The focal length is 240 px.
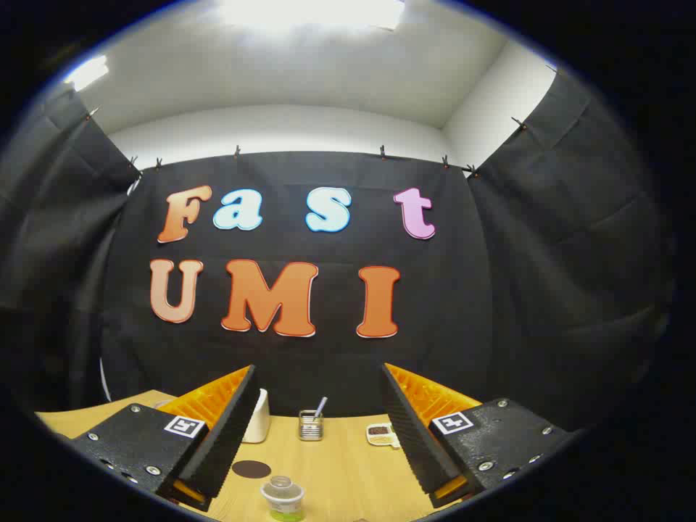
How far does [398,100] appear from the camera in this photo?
6.088 ft

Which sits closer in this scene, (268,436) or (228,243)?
(268,436)

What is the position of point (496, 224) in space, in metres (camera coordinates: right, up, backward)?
(0.713, 0.203, -0.960)

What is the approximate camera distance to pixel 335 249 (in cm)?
85.5

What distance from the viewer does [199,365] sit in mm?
661

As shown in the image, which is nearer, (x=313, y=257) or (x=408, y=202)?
(x=313, y=257)

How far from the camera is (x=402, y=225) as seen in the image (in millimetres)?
938

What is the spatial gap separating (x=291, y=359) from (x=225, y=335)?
0.818 feet

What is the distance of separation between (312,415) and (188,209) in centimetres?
106.6

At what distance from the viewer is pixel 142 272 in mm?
747

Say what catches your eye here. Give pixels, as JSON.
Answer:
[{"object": "capped juice bottle", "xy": [282, 498]}, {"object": "dark coaster", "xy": [251, 469]}, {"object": "table", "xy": [342, 465]}]

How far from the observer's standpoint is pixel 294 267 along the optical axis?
80.8 cm

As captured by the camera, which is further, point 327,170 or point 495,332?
point 327,170

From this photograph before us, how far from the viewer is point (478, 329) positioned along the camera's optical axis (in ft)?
2.678

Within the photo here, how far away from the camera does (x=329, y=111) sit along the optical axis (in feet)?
6.347

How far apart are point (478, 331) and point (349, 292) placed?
0.557 m

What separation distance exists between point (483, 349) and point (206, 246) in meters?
1.204

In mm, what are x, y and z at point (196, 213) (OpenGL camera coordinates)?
(-655, 250, -875)
